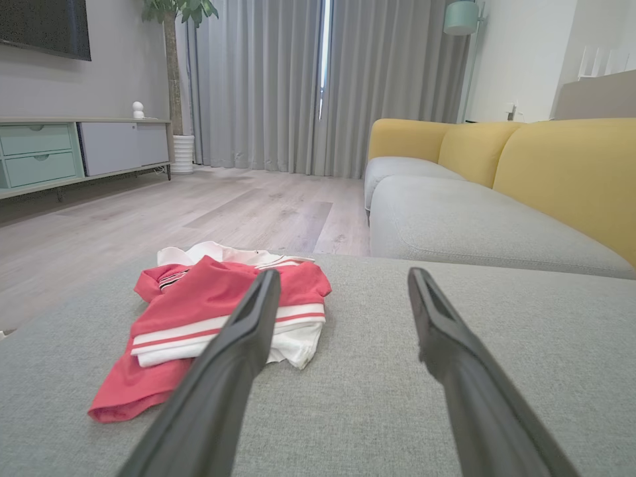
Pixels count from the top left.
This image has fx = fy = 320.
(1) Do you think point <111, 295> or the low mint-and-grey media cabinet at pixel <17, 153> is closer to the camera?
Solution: That's point <111, 295>.
